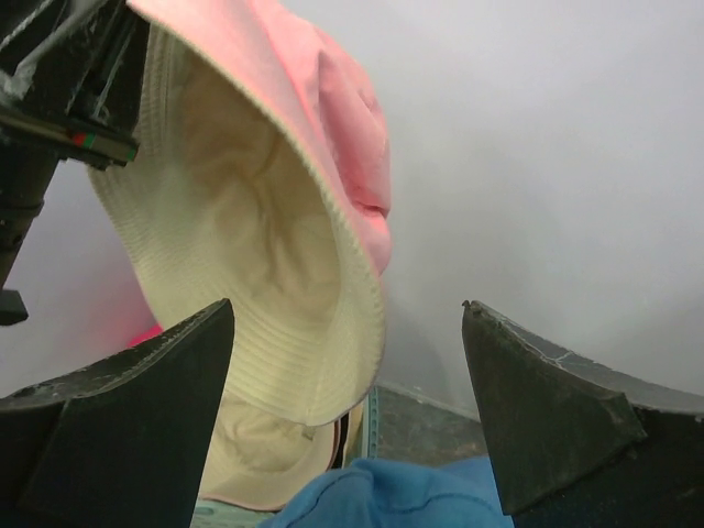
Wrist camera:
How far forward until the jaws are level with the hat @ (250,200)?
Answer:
130mm.
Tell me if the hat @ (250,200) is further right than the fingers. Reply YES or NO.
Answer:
NO.
